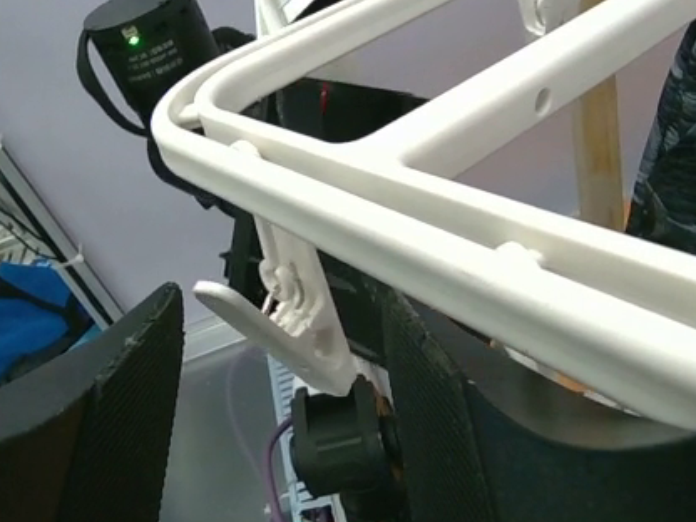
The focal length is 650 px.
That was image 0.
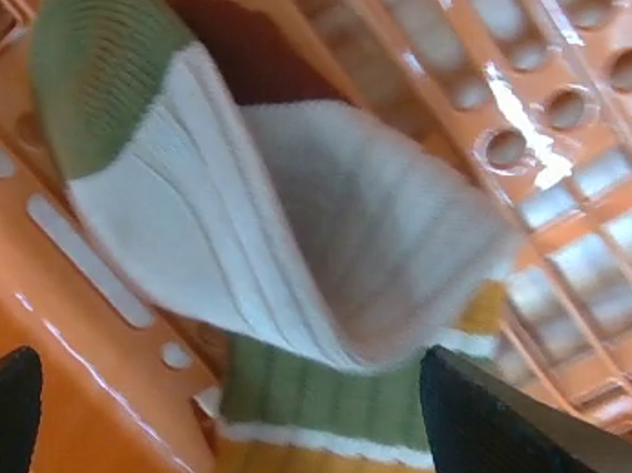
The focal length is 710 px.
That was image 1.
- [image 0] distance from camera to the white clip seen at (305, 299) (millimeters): 265
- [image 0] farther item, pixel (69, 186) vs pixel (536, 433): pixel (69, 186)
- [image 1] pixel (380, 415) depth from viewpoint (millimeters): 192
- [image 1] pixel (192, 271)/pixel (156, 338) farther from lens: pixel (156, 338)
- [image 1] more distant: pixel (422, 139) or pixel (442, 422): pixel (422, 139)
